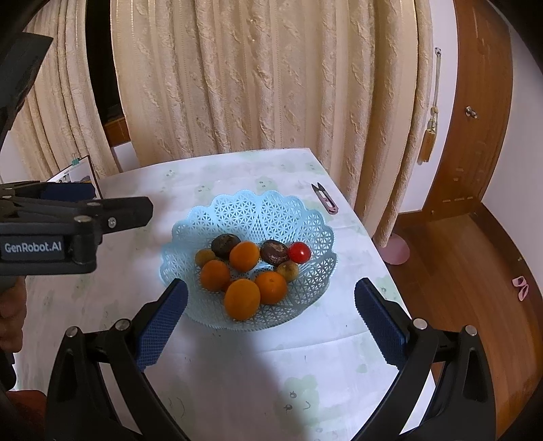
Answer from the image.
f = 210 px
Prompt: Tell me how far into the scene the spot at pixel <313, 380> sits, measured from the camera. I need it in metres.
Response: Roughly 0.164 metres from the viewpoint.

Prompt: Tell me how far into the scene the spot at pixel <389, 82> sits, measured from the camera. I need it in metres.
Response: Roughly 0.549 metres from the viewpoint.

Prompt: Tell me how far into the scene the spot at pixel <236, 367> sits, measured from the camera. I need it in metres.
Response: Roughly 0.179 metres from the viewpoint.

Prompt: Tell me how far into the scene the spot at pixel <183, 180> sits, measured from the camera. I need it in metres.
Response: Roughly 0.471 metres from the viewpoint.

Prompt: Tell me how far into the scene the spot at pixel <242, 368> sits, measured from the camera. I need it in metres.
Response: Roughly 0.178 metres from the viewpoint.

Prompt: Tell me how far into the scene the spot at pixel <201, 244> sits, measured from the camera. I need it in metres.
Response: Roughly 0.288 metres from the viewpoint.

